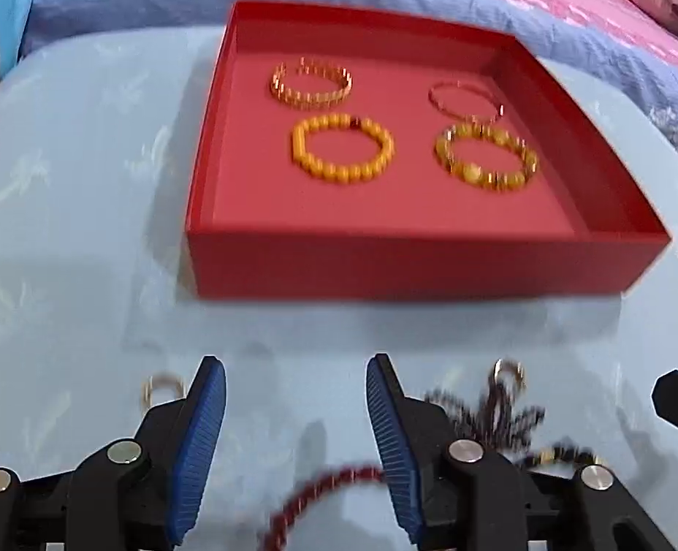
camera-to-pixel (407,373) minus camera-to-pixel (210,421)?
A. 0.02 m
B. 0.04 m
C. 0.18 m
D. 0.09 m
D
Between pixel (210,421) and pixel (600,188), how far is it?
A. 0.26 m
B. 1.11 m
C. 2.29 m
D. 0.54 m
A
What is the direct line distance between pixel (399,152) and pixel (342,539)?
A. 0.45 m
B. 0.92 m
C. 0.22 m
D. 0.11 m
C
From the camera's point of view, which is nearer: pixel (420,518) or pixel (399,152)?
A. pixel (420,518)
B. pixel (399,152)
A
Report the depth value at pixel (342,539).
A. 0.03 m
B. 0.07 m
C. 0.14 m
C
